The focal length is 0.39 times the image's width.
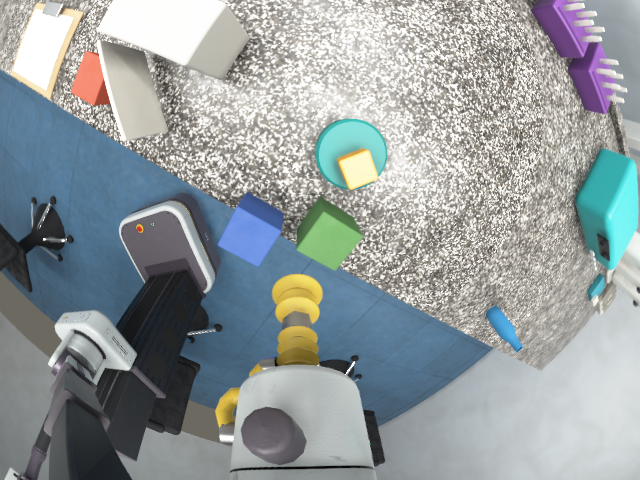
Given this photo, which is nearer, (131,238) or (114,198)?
(131,238)

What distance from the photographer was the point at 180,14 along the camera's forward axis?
0.628 feet

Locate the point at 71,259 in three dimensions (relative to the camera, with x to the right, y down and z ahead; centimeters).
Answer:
(-213.9, 16.8, 140.4)

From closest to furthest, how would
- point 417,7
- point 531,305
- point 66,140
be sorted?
point 417,7, point 531,305, point 66,140

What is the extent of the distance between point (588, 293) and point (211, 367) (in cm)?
300.5

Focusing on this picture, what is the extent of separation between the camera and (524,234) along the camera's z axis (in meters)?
0.593

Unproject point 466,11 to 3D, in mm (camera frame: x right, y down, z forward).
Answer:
(318, -496, 315)

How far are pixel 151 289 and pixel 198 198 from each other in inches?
22.53

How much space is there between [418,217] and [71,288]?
2849mm

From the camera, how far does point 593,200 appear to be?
45.5 centimetres

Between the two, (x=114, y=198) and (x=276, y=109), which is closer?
(x=276, y=109)

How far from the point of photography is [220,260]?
1.461 meters

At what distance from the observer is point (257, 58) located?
1.201 ft

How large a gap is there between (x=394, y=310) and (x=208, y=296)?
1385 millimetres

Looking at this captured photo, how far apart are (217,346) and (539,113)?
242.2 cm

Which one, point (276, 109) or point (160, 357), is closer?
point (276, 109)

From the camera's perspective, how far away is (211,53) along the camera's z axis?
26.7 cm

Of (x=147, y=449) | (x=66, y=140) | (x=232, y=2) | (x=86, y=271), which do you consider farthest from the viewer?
(x=147, y=449)

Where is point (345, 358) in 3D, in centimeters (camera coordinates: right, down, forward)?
(22.8, 105.8, 206.8)

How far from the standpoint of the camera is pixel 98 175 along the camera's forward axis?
45.31 inches

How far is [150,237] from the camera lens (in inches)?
44.34

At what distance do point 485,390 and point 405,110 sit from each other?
318.9 centimetres

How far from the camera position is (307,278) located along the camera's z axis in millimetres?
116
